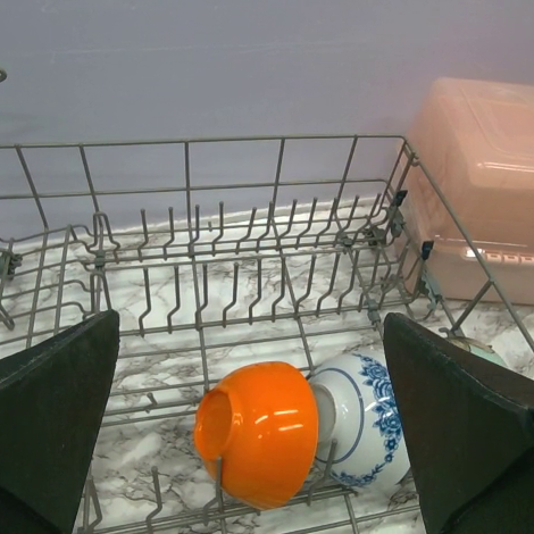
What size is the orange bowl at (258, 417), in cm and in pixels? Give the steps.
Real span: about 10.6 cm
Opposite edges: (256, 364), (256, 507)
Apparent span = 507 - 364 = 143 px
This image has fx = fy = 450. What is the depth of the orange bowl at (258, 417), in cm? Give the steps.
Depth = focal length * real span / apparent span = 450 * 10.6 / 143 = 33.4 cm
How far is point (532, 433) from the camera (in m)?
0.065
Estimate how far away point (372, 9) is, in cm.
47.5
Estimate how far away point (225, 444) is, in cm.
32.4
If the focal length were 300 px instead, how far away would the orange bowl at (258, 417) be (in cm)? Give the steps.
Depth = focal length * real span / apparent span = 300 * 10.6 / 143 = 22.2 cm
